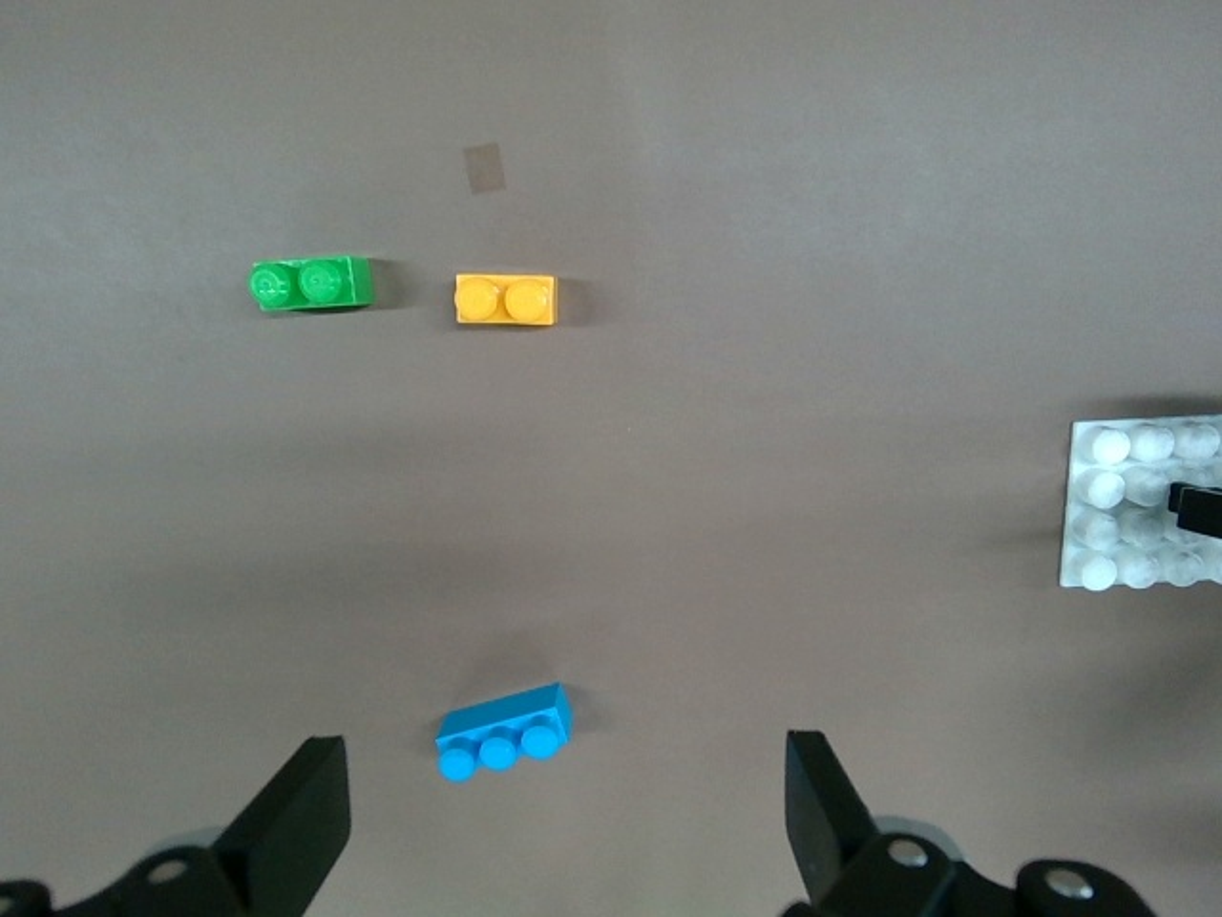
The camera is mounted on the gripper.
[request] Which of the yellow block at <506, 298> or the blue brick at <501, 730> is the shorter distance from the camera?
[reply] The yellow block
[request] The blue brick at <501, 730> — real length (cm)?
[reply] Roughly 10.1 cm
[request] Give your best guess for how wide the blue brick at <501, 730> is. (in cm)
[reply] Roughly 5.2 cm
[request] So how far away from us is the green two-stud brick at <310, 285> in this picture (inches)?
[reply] Roughly 17.9 in
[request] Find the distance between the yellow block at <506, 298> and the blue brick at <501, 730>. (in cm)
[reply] Roughly 31.2 cm
